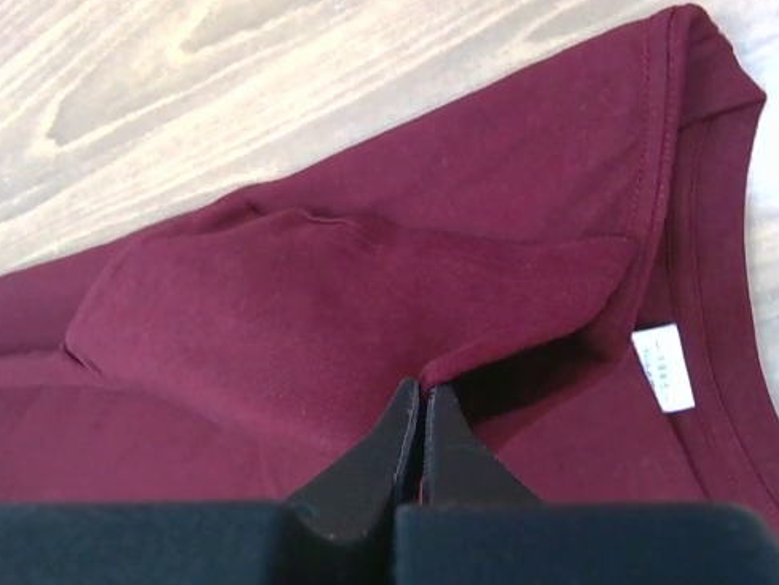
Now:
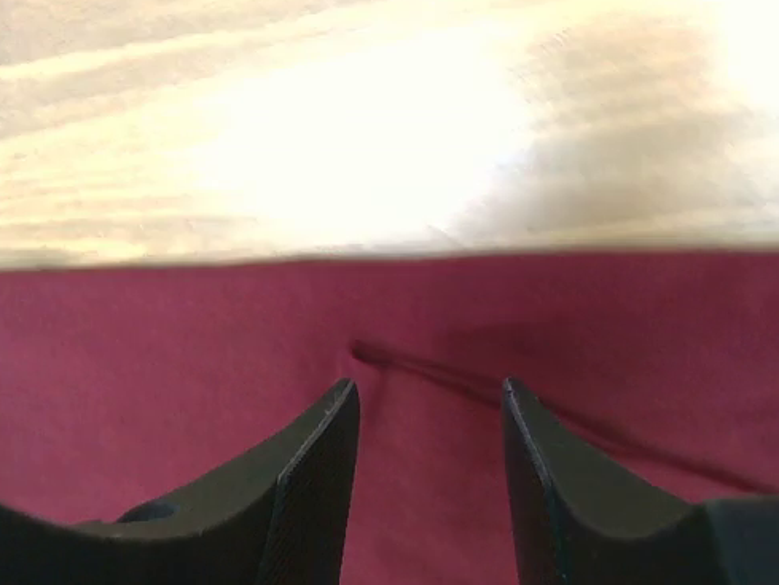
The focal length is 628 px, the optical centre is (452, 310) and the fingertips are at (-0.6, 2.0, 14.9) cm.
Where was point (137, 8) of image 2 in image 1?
[130, 93]
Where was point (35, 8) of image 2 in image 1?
[81, 107]
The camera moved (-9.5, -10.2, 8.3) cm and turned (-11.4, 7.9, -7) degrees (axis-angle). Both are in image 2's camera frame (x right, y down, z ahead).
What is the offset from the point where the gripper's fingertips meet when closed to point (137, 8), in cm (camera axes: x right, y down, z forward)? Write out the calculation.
Same point in image 1: (130, 93)
Lens distortion: small
Without the rotation = (130, 93) rotated by (11.4, -7.9, 7) degrees = (12, -141)
Shift in y = -141 - 8 = -149 px
Pixels from centre = -141 - 310 = -451 px
Depth = (focal length * move down - pixels from centre * move ahead) / shift = (628 * (-10.2) - (-451) * 8.3) / (-149) = (-6405.6 - (-3743.3)) / (-149) = -2662.3 / (-149) = 17.9 cm
Right of the camera ≈ -9.1 cm
Down from the camera ≈ -8.7 cm
From the fingertips = (right, down, depth) - fingertips = (-9.1, -8.7, 17.9) - (-0.6, 2.0, 14.9) = (-8.5, -10.7, 3.0) cm
Is that point where the fingertips would close? no
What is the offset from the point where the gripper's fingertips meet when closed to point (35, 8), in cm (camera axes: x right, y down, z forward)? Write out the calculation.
Same point in image 1: (81, 107)
Lens distortion: small
Without the rotation = (81, 107) rotated by (11.4, -7.9, 7) degrees = (-53, -135)
Shift in y = -135 - 8 = -143 px
Pixels from centre = -135 - 310 = -445 px
Depth = (focal length * move down - pixels from centre * move ahead) / shift = (628 * (-10.2) - (-445) * 8.3) / (-143) = (-6405.6 - (-3693.5)) / (-143) = -2712.1 / (-143) = 19.0 cm
Right of the camera ≈ -12.8 cm
Down from the camera ≈ -9.3 cm
From the fingertips = (right, down, depth) - fingertips = (-12.8, -9.3, 19.0) - (-0.6, 2.0, 14.9) = (-12.2, -11.3, 4.1) cm
Is that point where the fingertips would close? no
